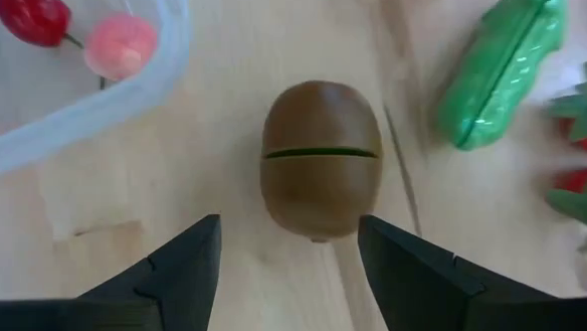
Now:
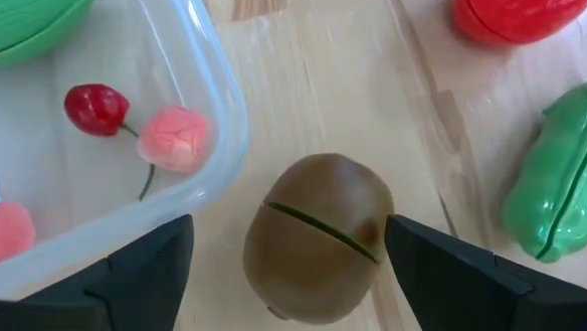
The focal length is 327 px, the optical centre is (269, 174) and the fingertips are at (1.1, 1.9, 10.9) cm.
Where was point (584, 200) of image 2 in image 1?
[502, 95]
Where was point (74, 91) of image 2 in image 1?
out of view
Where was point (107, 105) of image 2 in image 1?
[45, 10]
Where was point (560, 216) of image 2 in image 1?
[482, 108]
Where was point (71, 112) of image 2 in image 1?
[6, 17]
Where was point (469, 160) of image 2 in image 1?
[412, 67]
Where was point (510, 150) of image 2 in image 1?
[449, 56]
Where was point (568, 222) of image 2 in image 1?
[487, 115]
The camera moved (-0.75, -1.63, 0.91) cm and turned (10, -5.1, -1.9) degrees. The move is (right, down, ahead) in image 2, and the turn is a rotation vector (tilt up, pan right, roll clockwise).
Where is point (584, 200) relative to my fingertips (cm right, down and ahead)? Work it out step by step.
Match in image 1: (502, 95)
Lens distortion: small
With the camera's turn undone = (502, 95) rotated by (-10, 5.1, 1.9) degrees = (544, 159)
Disparity in y = 159 - 200 = -41 px
Pixels from centre = 159 - 174 = -15 px
Depth = (focal length × move down - pixels from centre × move ahead) / disparity = (327 × (-1.63) - (-15) × 0.91) / (-41) = (-533.01 - (-13.65)) / (-41) = -519.36 / (-41) = 12.7 cm
Right of the camera ≈ 12.4 cm
Down from the camera ≈ 1.0 cm
Offset = (right, down, depth) - fingertips = (12.4, 1.0, 12.7) - (1.1, 1.9, 10.9) = (11.3, -0.9, 1.8) cm
Would closing now pinch that exact spot? no
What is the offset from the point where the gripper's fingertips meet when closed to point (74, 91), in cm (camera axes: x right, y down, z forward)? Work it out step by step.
Match in image 1: out of view, so can't triangulate
Depth ≈ 15.1 cm
Right of the camera = (x - centre x) × depth / focal length = (74 - 269) × 15.1 / 327 = -9.0 cm
Down from the camera = (y - centre y) × depth / focal length = (91 - 174) × 15.1 / 327 = -3.8 cm
Offset = (right, down, depth) - fingertips = (-9.0, -3.8, 15.1) - (1.1, 1.9, 10.9) = (-10.1, -5.7, 4.2) cm
Would closing now pinch that exact spot? no
